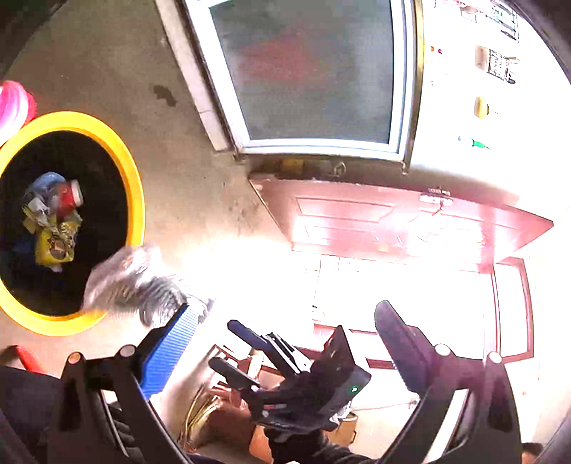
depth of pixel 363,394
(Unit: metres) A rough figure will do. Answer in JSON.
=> {"result_m": 1.16}
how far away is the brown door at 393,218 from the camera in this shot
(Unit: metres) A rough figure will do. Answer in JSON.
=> {"result_m": 1.21}
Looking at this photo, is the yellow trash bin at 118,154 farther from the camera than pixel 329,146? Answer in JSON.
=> {"result": false}
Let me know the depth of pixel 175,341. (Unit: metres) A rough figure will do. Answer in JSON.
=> {"result_m": 0.08}
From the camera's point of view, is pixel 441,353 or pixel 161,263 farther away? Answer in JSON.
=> {"result": "pixel 161,263"}
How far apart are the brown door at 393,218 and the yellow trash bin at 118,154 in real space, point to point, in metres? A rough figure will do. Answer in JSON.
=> {"result_m": 1.32}
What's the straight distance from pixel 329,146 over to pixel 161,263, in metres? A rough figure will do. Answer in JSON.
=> {"result_m": 0.69}
